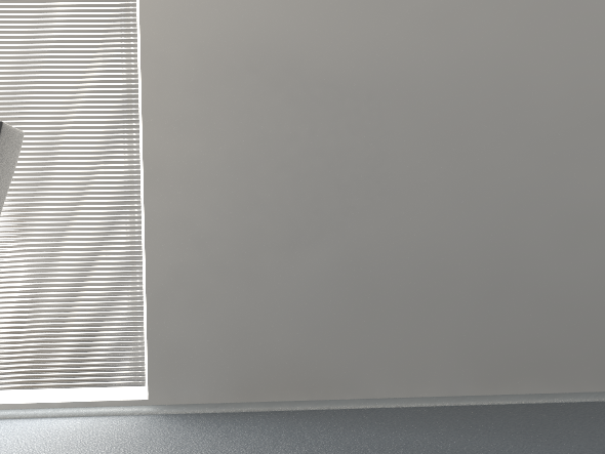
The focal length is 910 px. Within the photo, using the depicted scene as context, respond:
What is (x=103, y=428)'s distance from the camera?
343 centimetres

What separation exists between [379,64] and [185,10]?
0.78 m

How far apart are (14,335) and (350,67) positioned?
1.69m

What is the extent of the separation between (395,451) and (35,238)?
1.66 metres

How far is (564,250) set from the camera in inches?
139

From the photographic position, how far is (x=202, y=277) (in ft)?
11.8

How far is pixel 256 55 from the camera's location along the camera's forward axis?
353 cm

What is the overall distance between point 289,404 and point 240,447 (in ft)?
1.60

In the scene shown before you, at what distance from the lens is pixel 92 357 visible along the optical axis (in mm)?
3697

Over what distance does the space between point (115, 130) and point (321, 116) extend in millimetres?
819

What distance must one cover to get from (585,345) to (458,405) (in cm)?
55

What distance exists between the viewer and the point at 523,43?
3.49 metres

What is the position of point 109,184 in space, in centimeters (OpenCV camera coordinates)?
(-76, -17, 365)

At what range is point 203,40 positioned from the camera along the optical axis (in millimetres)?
3537

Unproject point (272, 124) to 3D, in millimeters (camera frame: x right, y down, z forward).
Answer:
(-117, -400, 3548)

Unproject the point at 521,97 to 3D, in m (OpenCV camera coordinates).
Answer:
(0.86, -0.51, 3.50)

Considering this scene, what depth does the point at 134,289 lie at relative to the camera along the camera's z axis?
3675 millimetres

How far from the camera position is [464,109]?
3.51 metres
